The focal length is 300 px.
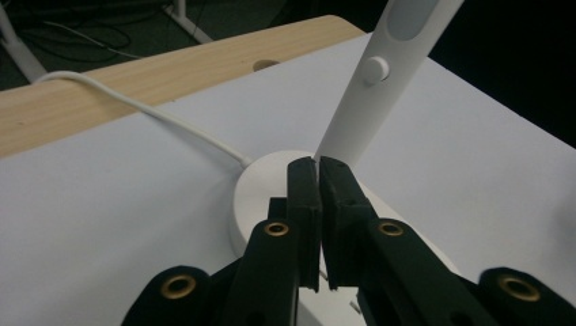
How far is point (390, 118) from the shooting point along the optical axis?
339 millimetres

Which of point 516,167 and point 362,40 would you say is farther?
point 362,40

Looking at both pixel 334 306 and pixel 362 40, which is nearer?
pixel 334 306

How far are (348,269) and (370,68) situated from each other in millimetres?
74

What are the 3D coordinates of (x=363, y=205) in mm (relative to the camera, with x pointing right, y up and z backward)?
(19, -11, -76)

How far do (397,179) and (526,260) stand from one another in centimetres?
12.8

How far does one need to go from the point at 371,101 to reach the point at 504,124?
37.9cm

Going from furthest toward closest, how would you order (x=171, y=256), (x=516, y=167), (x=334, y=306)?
(x=516, y=167) → (x=171, y=256) → (x=334, y=306)

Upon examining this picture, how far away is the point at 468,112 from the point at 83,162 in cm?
43.3

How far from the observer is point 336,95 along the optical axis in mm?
341

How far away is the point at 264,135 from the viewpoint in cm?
27.4

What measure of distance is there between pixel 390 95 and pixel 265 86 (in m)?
0.22

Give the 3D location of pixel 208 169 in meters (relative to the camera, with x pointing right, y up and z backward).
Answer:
(-0.063, -0.005, -0.235)

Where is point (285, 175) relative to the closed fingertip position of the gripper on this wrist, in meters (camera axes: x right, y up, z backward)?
(-0.011, -0.001, -0.095)

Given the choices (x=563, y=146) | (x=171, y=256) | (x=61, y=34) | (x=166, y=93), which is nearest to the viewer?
(x=171, y=256)

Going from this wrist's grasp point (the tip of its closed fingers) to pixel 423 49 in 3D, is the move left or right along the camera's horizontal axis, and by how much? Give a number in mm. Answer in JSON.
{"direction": "right", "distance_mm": 38}

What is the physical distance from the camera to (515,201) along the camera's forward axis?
302 mm

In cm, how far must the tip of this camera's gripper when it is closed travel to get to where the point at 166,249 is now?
12.4

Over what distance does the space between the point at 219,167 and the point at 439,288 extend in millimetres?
204

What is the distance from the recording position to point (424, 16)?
9.5 cm

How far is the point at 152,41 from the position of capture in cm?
156.5

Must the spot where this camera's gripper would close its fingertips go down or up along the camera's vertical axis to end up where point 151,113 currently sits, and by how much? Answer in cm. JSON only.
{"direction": "up", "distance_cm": 5.1}

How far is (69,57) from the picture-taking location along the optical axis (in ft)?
4.43

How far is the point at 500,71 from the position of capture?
1.906 feet

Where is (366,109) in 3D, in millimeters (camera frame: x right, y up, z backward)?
(33, 23, -124)

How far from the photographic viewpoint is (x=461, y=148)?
33.7 cm

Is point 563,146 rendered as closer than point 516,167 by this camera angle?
No
